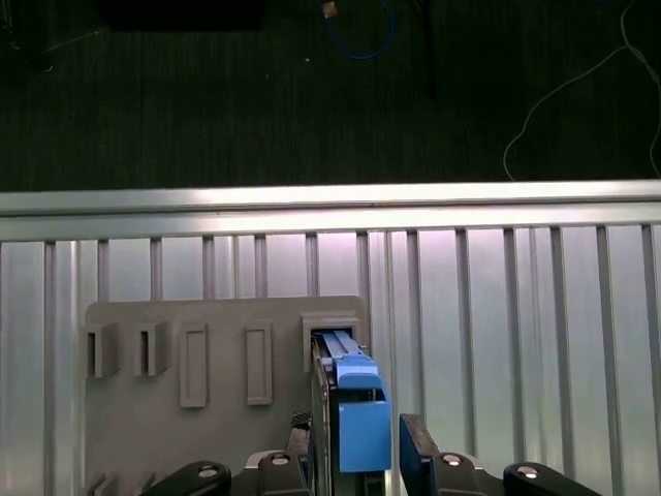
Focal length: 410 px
Give the range difference of pixel 23,60 relative to pixel 494,440. In meters, please.
Depth difference is 0.782 m.
Give the range difference of pixel 150,187 relative to pixel 58,313. In meters, please.
Depth difference is 0.801 m.
Pixel 511,300 — depth? In meters, please.
Its depth is about 0.327 m.
Is the separation between pixel 250,267 and the camera under 0.4 m? Write 1 for yes and 0 for no.
1
Say the depth of pixel 127,443. In meters, please.
About 0.295 m from the camera.
